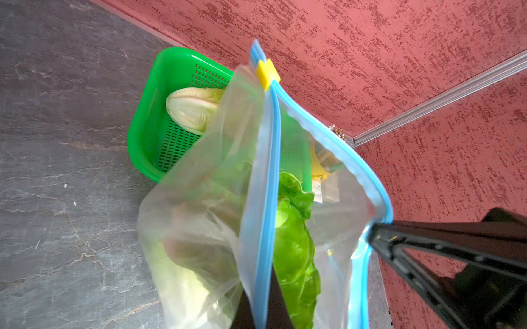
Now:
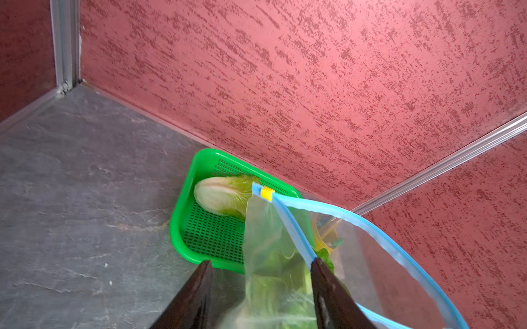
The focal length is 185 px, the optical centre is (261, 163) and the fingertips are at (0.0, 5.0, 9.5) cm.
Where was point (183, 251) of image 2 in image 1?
[145, 170]
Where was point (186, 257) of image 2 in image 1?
[149, 176]
